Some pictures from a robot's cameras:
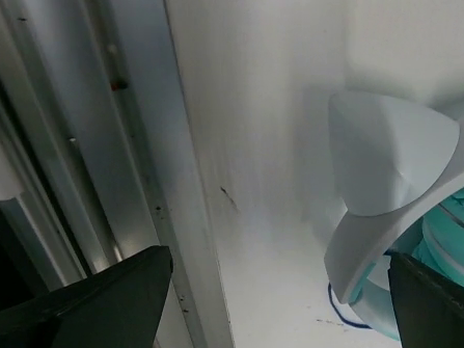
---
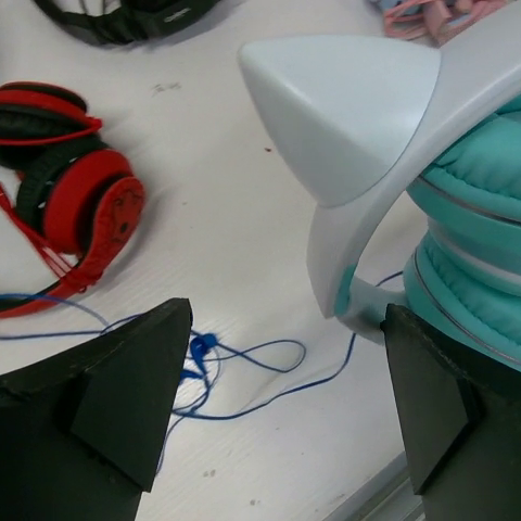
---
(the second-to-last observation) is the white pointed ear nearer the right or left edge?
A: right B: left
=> A
